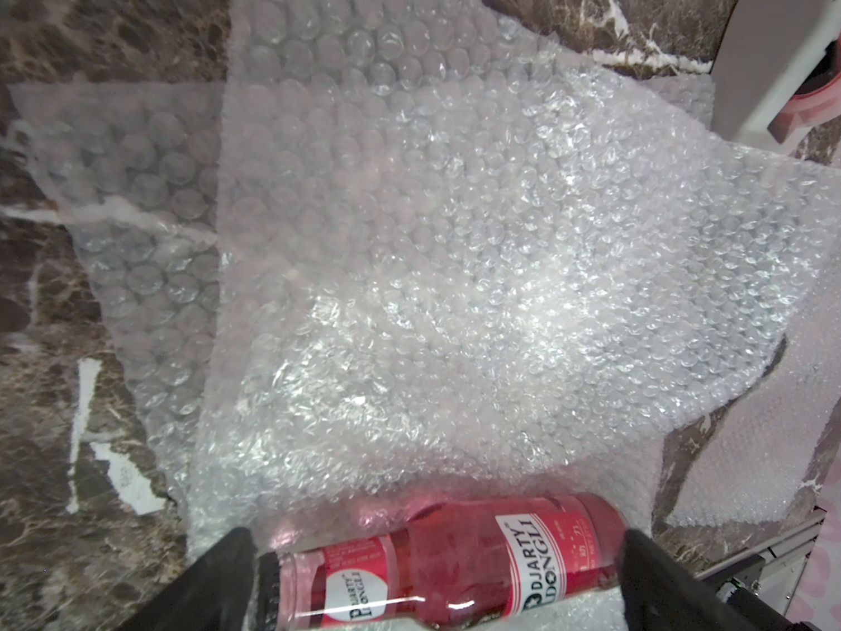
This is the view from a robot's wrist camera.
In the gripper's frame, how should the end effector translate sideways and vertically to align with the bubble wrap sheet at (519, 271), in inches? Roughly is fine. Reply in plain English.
To center the bubble wrap sheet at (519, 271) on the tool axis, the gripper moves 2 inches right and 1 inch up.
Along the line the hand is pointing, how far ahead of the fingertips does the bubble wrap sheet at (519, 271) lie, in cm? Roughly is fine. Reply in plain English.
The forward distance from the fingertips along the approach axis to the bubble wrap sheet at (519, 271) is 13 centimetres.
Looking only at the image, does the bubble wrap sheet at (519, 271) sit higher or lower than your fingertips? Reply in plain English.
In the image, the bubble wrap sheet at (519, 271) appears higher than the fingertips.
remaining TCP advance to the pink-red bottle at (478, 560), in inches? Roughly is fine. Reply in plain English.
Depth-wise, along the approach, the pink-red bottle at (478, 560) lies in front of the fingers by 2 inches.
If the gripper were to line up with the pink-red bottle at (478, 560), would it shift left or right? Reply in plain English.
For alignment with the pink-red bottle at (478, 560), the direction of travel is right.
